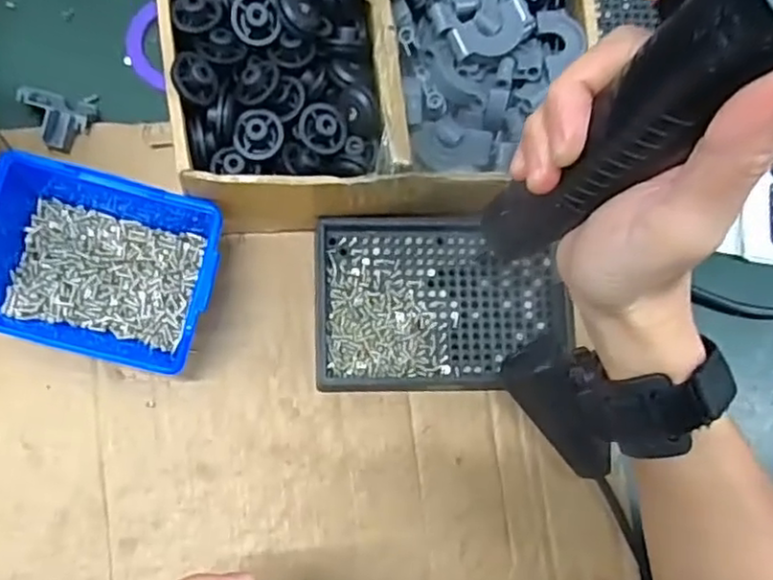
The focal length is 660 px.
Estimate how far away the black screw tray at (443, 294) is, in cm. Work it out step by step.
Edges: (315, 307), (570, 309)
Real size: about 13.8 cm
Size in the image = sqrt((570 - 315)^2 + (309 - 307)^2) = 255 px
Distance from the camera = focal length * real size / size in the image = 660 * 13.8 / 255 = 35.7 cm
